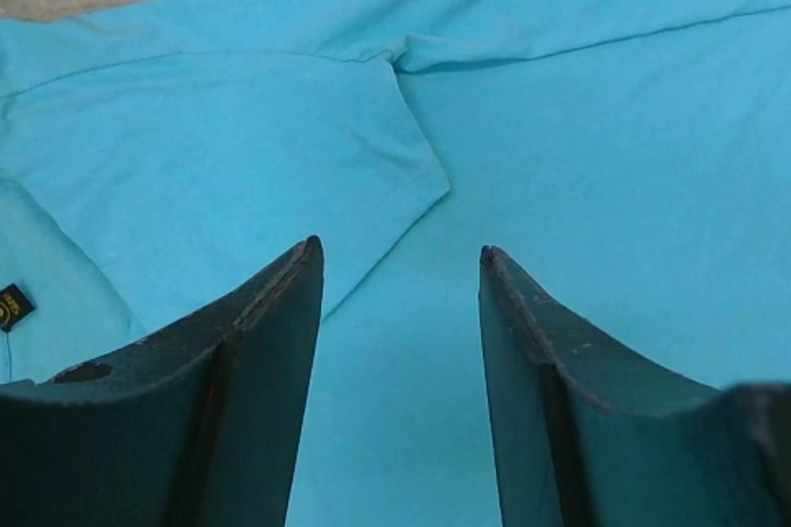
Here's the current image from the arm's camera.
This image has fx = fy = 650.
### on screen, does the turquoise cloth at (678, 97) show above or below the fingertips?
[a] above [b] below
[a]

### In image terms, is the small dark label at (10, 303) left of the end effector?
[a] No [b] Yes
[b]

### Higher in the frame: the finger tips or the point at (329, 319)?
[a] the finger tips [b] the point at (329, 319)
[a]

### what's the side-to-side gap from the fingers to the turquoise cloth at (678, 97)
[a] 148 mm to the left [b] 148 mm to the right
[b]

